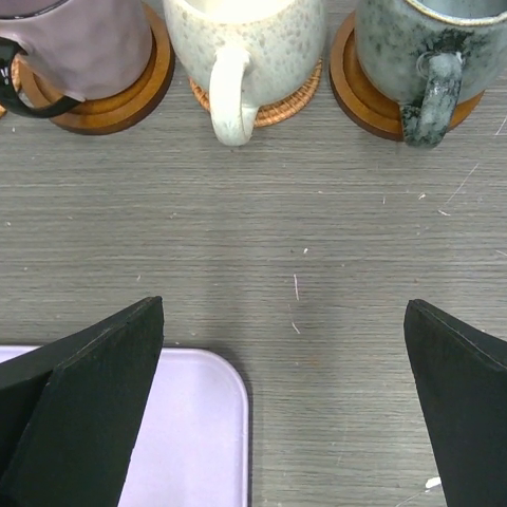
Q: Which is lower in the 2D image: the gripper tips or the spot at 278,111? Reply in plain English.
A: The gripper tips are lower in the 2D image.
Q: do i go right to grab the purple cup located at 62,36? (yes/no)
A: no
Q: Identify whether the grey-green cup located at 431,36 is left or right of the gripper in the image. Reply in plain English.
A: To reach the grey-green cup located at 431,36, the hand has to go right.
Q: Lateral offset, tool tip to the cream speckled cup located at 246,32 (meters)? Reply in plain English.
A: Measured left/right from the fingertips, the cream speckled cup located at 246,32 sits 0.018 meters to the left.
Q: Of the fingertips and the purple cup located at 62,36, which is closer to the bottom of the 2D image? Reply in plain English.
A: The fingertips are closer to the bottom edge than the purple cup located at 62,36.
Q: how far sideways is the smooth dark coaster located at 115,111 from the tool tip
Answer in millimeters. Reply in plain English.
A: Measured sideways from the fingers, the position of the smooth dark coaster located at 115,111 is 117 millimeters to the left.
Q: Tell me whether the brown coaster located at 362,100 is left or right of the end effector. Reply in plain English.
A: Horizontally, the brown coaster located at 362,100 is offset from the gripper to the right.
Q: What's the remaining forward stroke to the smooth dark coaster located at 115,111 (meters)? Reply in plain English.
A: In the pointing direction, the distance still to close between the jaws and the smooth dark coaster located at 115,111 is 0.179 meters.
